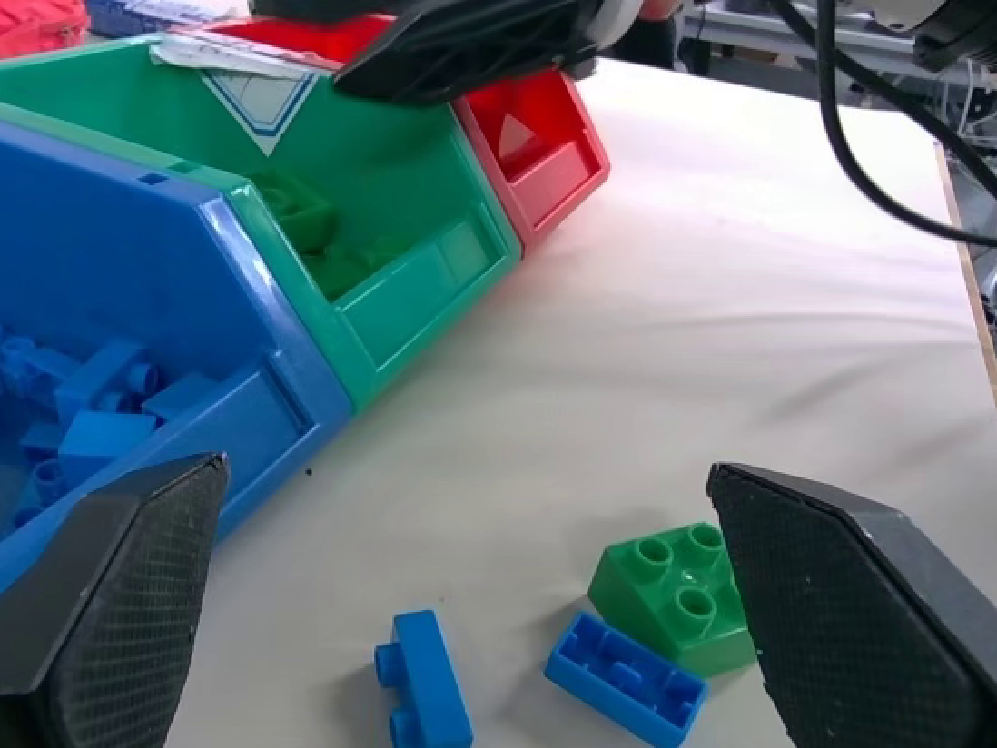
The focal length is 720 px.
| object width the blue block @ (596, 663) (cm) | 1.7 |
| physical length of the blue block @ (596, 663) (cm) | 3.3 |
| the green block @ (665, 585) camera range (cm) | 17.6 |
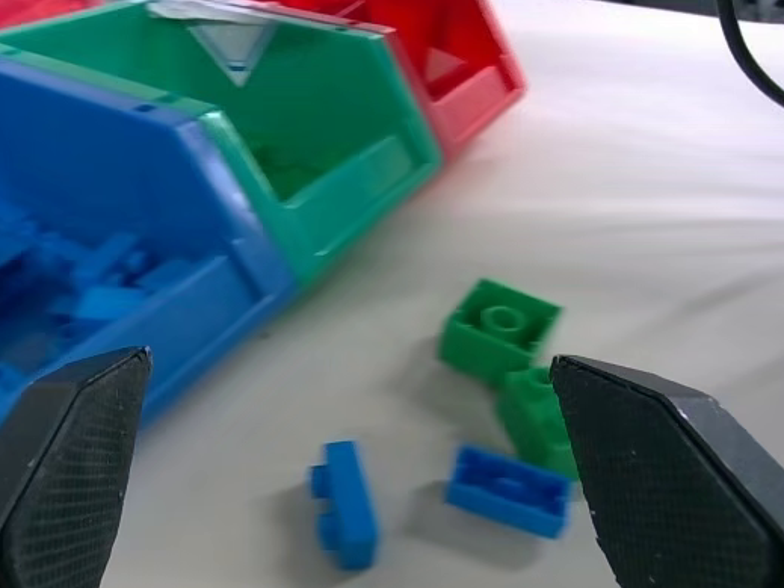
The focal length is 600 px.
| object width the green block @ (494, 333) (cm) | 3.2 |
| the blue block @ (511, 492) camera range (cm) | 16.9 |
